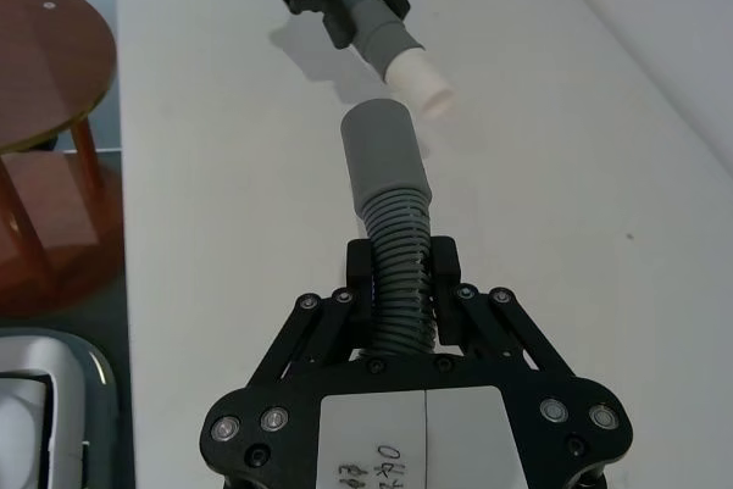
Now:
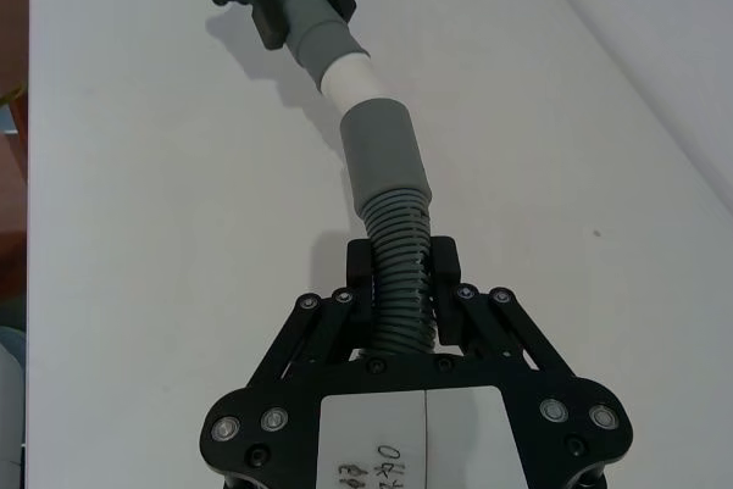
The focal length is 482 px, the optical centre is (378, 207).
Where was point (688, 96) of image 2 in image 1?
[723, 105]
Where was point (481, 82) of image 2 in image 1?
[516, 97]
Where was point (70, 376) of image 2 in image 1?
[157, 366]
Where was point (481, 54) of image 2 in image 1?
[515, 71]
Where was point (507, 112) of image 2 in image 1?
[543, 125]
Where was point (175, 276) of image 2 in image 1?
[243, 279]
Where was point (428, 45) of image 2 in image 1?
[465, 65]
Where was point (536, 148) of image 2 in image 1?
[571, 158]
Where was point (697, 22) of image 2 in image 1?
[729, 32]
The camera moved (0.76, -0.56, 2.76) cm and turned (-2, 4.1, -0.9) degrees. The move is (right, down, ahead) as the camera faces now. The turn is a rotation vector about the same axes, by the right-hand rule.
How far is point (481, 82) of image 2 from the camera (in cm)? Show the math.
Match in image 1: (516, 97)
Lens distortion: small
With the camera's turn undone = (516, 97) rotated by (2, -4.1, 0.9) degrees = (482, 83)
Shift in x = 482 - 481 = 1 px, too small to triangulate
Depth by eye ≈ 43.9 cm
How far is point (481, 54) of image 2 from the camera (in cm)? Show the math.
Match in image 1: (515, 71)
Lens distortion: small
With the camera's turn undone = (515, 71) rotated by (2, -4.1, 0.9) degrees = (482, 57)
Shift in y = 57 - 54 = 3 px, too small to triangulate
Depth by eye ≈ 46.3 cm
